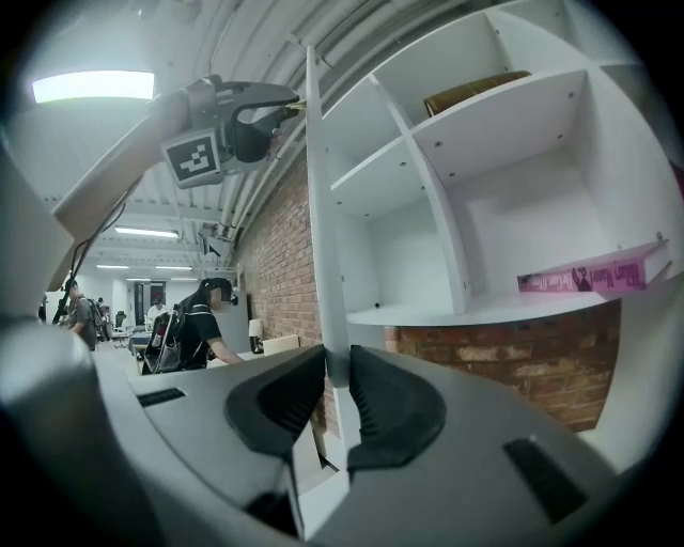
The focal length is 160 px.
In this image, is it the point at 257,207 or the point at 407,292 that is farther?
the point at 257,207

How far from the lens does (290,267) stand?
120.8cm

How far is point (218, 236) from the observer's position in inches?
96.71

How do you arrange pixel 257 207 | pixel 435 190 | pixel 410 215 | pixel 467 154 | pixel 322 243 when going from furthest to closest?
pixel 257 207 → pixel 410 215 → pixel 467 154 → pixel 435 190 → pixel 322 243

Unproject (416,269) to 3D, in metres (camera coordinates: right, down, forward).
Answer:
(0.226, 0.004, 0.447)

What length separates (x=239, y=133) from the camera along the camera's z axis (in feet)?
0.445

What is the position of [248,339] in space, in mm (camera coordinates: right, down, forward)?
(-1266, 993, 1980)

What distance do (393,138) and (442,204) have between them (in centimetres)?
49.7

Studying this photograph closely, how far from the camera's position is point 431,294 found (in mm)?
414

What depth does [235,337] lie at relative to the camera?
1874mm

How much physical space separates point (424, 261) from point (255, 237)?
2112mm

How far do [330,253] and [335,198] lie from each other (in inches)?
14.08

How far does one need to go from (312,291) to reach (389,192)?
730mm

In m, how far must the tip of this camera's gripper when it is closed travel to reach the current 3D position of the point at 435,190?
0.243

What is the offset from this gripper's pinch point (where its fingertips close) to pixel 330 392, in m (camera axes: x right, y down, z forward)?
(-0.044, 0.696, 0.724)

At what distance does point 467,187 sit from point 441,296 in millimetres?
308

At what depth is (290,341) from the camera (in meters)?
1.050

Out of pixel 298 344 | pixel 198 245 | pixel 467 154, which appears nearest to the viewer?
pixel 467 154

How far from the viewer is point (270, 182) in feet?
5.131

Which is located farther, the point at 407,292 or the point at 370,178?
the point at 407,292

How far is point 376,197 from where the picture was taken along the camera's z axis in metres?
0.425

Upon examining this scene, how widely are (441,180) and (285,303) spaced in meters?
1.252

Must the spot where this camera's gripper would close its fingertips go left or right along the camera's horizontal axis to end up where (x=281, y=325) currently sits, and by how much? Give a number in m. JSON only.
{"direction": "left", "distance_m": 0.494}

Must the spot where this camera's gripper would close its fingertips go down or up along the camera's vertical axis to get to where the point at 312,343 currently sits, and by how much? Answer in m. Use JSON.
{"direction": "down", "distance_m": 0.428}

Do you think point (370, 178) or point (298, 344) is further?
point (298, 344)

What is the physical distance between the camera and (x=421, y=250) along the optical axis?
0.436 m

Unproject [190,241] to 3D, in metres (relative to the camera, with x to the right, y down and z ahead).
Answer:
(-3.276, -0.580, 2.806)
